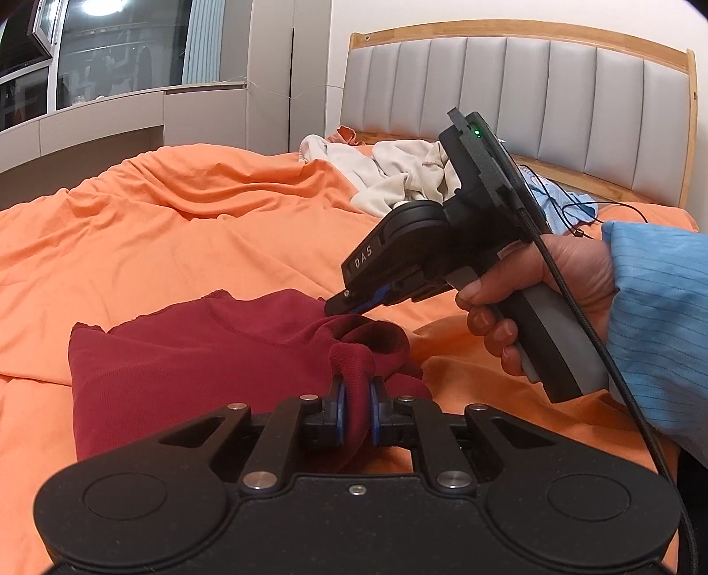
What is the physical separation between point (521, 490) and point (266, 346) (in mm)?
204

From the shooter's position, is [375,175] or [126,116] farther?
[126,116]

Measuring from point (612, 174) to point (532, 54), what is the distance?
0.44m

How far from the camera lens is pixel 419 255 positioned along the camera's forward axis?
184 millimetres

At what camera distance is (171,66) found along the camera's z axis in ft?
5.25

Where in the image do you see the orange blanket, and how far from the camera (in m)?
[199,230], 0.533 m

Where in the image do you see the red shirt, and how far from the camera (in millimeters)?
[199,354], 206 millimeters

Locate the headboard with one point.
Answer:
(531, 97)

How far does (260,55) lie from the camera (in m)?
1.34

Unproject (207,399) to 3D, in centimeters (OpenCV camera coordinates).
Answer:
(-8.8, 5.4, 17.4)

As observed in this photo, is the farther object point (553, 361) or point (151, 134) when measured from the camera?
point (151, 134)

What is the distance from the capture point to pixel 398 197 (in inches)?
25.07

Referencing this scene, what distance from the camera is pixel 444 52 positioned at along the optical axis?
906 mm

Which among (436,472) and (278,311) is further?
(278,311)

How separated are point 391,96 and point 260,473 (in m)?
1.39

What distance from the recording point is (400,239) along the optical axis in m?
0.17

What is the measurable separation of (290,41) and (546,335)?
201.5 centimetres

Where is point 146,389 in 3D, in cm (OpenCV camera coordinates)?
(-12.7, 4.9, 16.3)

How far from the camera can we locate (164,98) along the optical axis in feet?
3.75

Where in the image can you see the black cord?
(586, 323)

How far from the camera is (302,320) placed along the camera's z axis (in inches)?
10.34
